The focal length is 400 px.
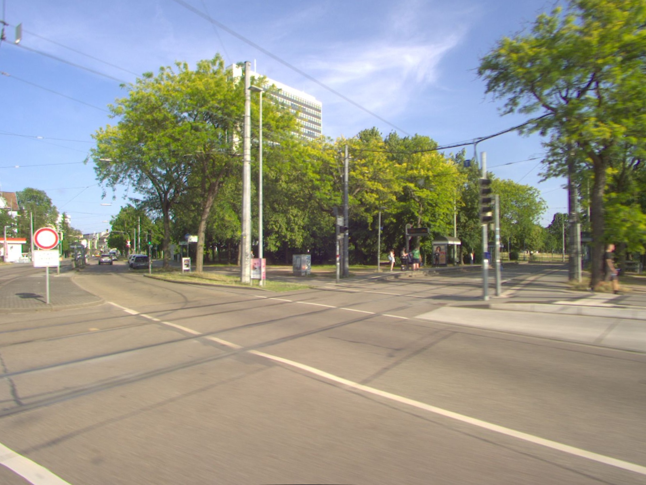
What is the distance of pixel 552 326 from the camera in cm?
850

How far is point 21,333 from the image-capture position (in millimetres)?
7404

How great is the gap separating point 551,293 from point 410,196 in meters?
24.2

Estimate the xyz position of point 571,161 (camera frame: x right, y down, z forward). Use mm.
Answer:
(9723, -3028, 16035)

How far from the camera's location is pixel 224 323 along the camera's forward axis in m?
8.56

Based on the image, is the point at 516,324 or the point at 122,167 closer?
the point at 516,324

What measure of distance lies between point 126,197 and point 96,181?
116 inches

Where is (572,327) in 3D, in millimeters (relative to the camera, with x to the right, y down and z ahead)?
(5096, 1682, 8305)

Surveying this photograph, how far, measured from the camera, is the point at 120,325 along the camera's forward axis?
8366 mm

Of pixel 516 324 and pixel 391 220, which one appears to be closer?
pixel 516 324

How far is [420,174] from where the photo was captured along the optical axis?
36246 millimetres

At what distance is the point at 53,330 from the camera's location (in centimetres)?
776

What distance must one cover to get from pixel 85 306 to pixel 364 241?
46405 millimetres

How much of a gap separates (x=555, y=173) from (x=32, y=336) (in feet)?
85.2

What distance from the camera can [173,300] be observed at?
13.4 metres

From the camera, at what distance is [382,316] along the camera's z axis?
32.7ft

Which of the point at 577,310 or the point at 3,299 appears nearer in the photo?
the point at 577,310

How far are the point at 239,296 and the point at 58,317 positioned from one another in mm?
6527

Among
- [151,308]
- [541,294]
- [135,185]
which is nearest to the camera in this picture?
[151,308]

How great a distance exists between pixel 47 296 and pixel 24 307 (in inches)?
115

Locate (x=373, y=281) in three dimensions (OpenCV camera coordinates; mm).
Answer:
(2837, 2115, 22643)

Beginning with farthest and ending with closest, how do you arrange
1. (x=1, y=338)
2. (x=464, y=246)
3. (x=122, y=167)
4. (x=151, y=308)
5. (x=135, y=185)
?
1. (x=464, y=246)
2. (x=135, y=185)
3. (x=122, y=167)
4. (x=151, y=308)
5. (x=1, y=338)

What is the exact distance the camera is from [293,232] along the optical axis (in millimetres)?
45363
